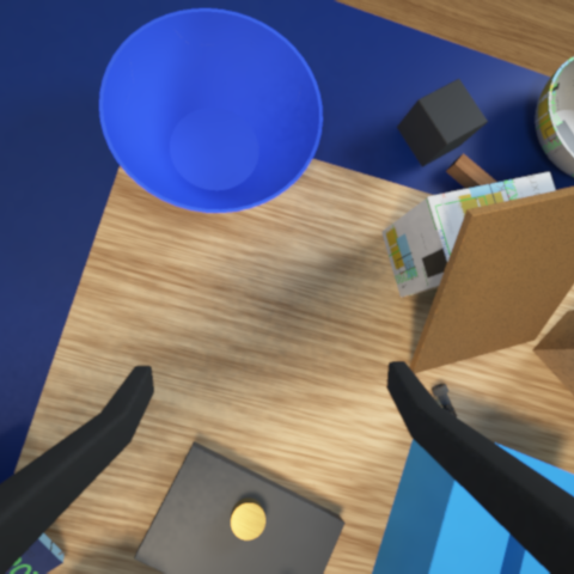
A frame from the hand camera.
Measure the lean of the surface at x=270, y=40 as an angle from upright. Approximately 22 deg.
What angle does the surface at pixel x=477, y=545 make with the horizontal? Approximately 0 deg.
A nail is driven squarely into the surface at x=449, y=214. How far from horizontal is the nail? Approximately 90 deg.
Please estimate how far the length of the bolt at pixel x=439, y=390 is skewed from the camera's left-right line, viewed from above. Approximately 66 deg.
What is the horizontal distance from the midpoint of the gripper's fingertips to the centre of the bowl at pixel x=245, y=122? Approximately 176 millimetres.
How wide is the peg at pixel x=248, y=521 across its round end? Approximately 23 millimetres.
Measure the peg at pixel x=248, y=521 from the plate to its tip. Approximately 11 millimetres.
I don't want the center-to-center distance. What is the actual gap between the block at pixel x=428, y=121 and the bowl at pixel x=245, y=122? Approximately 90 millimetres.
